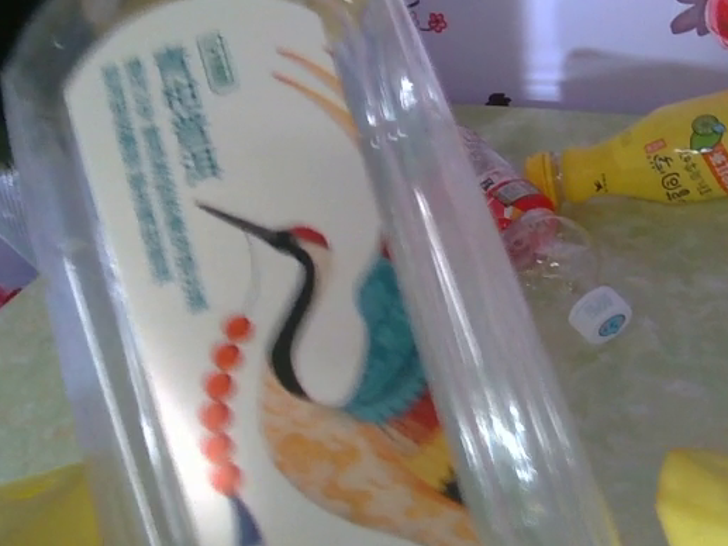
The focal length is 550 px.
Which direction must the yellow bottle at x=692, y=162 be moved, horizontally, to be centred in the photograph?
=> left
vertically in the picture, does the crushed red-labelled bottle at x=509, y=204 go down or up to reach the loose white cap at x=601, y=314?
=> down
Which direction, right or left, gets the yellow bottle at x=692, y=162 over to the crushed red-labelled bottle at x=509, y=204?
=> left
